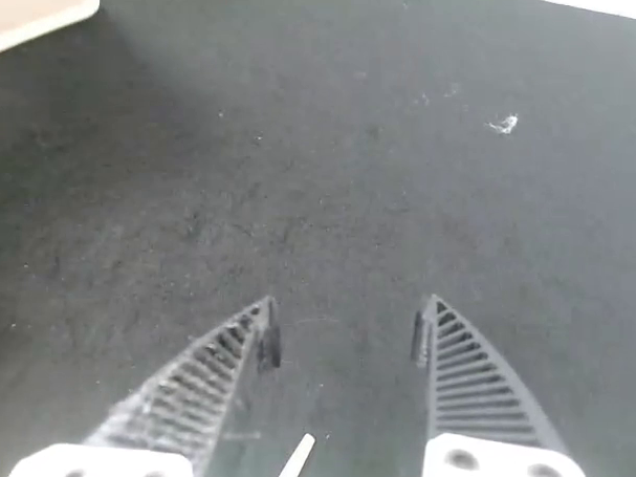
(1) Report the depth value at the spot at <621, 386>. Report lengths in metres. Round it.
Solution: 0.23 m or so.
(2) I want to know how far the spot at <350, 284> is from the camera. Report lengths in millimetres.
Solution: It's 231 mm away.
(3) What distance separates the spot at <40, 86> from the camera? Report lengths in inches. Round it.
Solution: 10 in, roughly.
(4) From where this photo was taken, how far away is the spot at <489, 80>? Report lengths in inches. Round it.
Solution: 13 in, roughly.
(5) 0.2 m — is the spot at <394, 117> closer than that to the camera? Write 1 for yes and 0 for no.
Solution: 0
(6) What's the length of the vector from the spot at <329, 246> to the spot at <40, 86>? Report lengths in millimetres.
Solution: Just about 180 mm.
